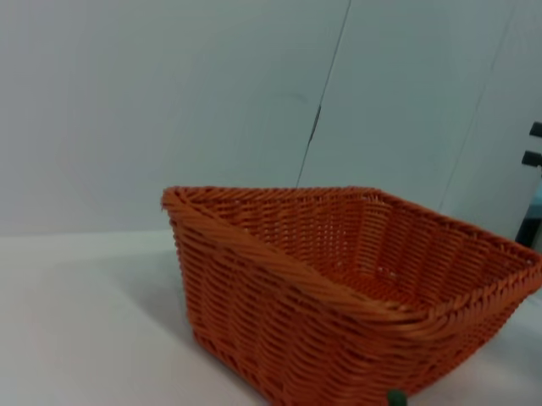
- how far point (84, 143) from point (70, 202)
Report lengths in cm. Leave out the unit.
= 5.5
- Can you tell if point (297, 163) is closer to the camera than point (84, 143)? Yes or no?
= No
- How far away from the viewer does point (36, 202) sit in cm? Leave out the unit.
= 43.7
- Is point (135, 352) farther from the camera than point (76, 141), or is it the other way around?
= point (76, 141)
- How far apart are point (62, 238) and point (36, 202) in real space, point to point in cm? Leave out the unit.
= 4.1
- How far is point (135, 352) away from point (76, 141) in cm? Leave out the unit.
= 19.4
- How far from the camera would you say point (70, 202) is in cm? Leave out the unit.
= 45.6
